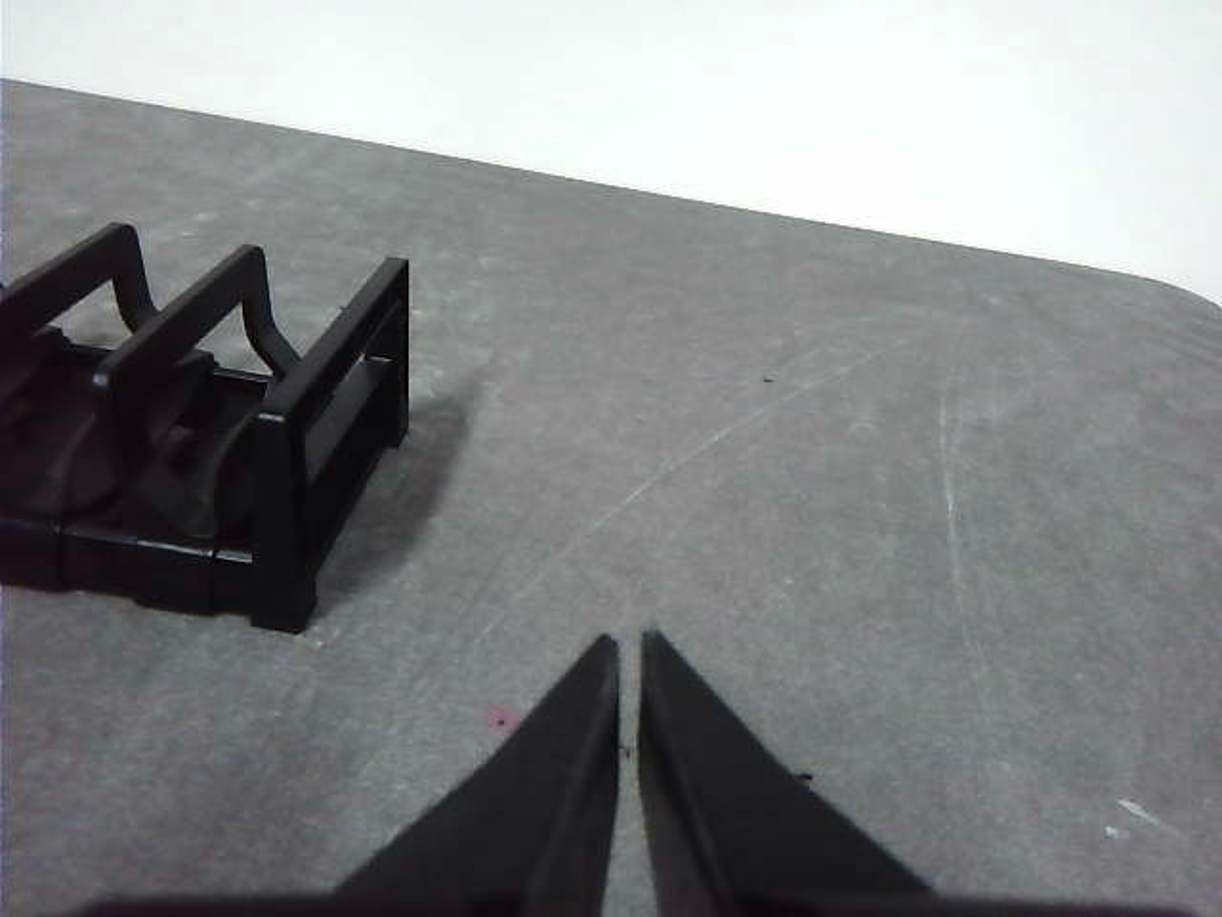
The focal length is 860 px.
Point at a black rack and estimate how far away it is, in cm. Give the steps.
Pixel: (172, 478)
Edge pixels: (173, 606), (215, 268)
Apparent size = sqrt((215 - 173)^2 + (606 - 268)^2) = 341 px
Real size ≈ 11.1 cm
Depth = focal length * real size / apparent size = 860 * 11.1 / 341 = 28.0 cm
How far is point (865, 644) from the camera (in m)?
0.303
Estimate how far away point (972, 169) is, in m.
0.663
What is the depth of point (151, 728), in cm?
23.3
